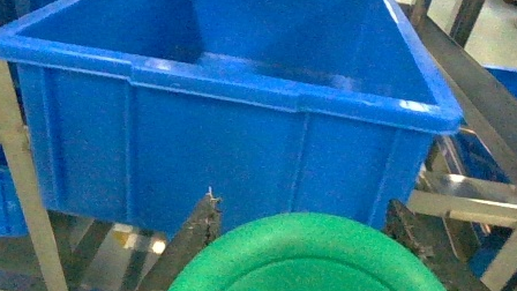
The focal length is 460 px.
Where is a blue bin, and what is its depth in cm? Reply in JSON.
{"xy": [193, 74], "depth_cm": 32.7}
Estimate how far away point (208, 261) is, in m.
0.067
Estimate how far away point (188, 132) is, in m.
0.357
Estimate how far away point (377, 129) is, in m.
0.334
